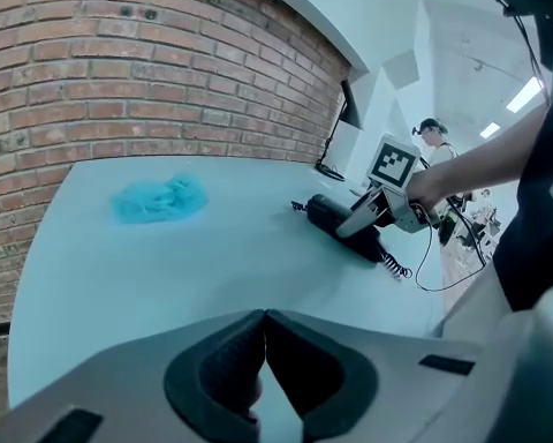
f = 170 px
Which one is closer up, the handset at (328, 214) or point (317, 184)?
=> The handset at (328, 214) is nearer.
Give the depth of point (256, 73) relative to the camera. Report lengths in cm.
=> It's about 55.3 cm away.
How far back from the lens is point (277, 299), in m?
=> 0.195 m or so.
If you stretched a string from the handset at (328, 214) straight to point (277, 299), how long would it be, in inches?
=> 8.1 in or so.
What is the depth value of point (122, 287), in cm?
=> Approximately 13.8 cm.
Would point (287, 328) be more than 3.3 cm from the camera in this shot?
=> Yep
